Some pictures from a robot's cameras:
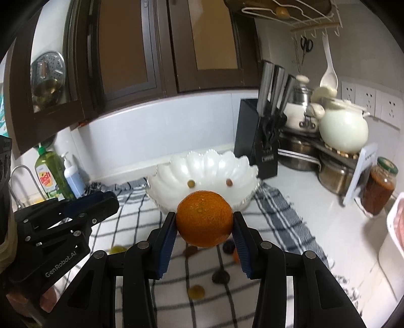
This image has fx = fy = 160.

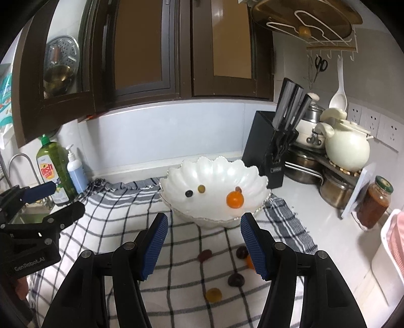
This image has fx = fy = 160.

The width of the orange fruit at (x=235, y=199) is 4 centimeters.
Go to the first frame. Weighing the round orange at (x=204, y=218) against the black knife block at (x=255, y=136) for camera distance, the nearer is the round orange.
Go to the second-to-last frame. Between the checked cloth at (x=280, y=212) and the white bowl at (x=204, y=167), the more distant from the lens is the white bowl.
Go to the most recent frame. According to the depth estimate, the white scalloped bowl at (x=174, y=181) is 44 centimeters from the camera.
